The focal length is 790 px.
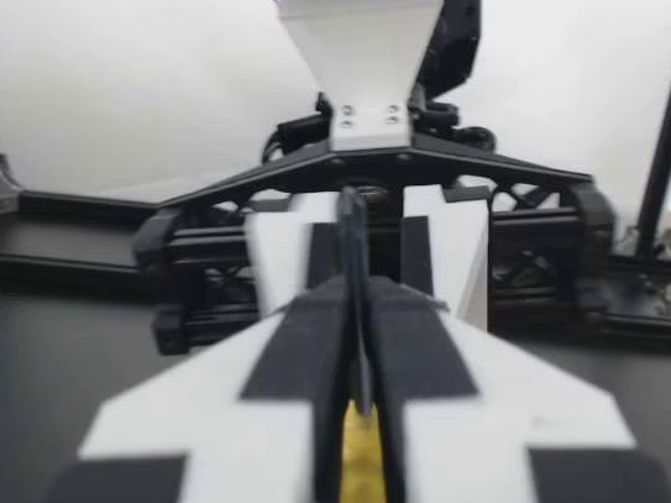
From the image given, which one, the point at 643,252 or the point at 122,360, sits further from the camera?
the point at 643,252

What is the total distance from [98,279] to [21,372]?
149mm

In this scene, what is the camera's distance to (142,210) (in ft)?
2.81

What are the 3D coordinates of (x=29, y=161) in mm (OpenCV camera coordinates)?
(-347, -103, 912)

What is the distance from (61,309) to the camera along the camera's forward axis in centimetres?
66.8

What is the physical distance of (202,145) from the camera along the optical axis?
3.084 feet

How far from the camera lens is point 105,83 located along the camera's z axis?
0.89 meters

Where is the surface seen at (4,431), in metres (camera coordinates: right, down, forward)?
(-0.213, 0.116, 0.515)

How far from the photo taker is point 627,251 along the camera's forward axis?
0.85 meters

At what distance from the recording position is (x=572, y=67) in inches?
32.91

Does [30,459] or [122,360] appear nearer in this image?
[30,459]

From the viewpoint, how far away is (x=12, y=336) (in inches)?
24.52

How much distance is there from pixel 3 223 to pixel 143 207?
0.14 meters

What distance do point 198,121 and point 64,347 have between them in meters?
0.39

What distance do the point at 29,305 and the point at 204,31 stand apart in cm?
38.0

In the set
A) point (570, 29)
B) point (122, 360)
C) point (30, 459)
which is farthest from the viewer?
point (570, 29)

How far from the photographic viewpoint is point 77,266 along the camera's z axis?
28.15 inches

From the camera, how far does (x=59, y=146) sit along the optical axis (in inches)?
35.92

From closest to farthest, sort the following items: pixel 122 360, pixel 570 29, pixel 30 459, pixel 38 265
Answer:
pixel 30 459
pixel 122 360
pixel 38 265
pixel 570 29

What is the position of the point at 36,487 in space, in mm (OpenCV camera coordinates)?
(-176, 139, 470)

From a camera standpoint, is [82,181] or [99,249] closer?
[99,249]

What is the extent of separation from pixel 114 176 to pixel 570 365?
56.9 centimetres

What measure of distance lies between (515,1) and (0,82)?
1.842ft
